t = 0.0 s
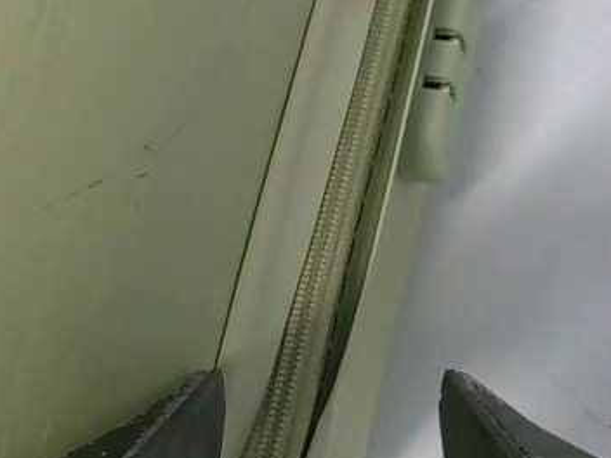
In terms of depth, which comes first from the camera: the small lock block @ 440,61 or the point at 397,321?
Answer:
the small lock block @ 440,61
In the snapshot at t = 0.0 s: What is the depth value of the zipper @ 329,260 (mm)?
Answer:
170 mm
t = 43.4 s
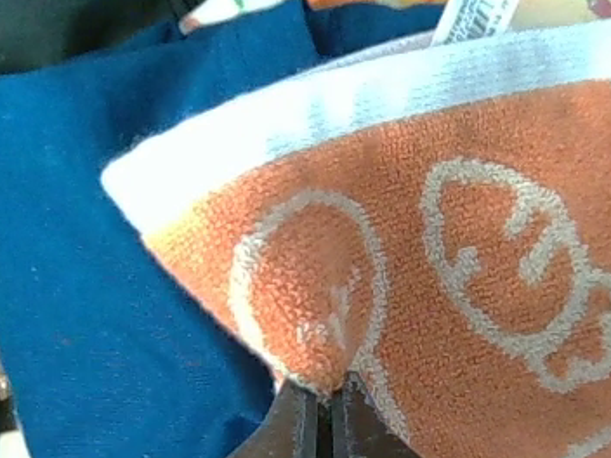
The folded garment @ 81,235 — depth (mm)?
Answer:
176 mm
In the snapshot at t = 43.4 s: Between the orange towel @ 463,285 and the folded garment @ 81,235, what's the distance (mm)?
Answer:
97 mm
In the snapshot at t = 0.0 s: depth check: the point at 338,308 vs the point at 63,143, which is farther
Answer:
the point at 338,308
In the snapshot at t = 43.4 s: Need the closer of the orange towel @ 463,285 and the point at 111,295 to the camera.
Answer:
the orange towel @ 463,285
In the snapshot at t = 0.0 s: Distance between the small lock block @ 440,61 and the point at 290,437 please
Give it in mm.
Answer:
111 mm
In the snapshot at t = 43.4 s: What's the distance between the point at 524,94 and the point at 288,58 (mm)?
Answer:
64 mm
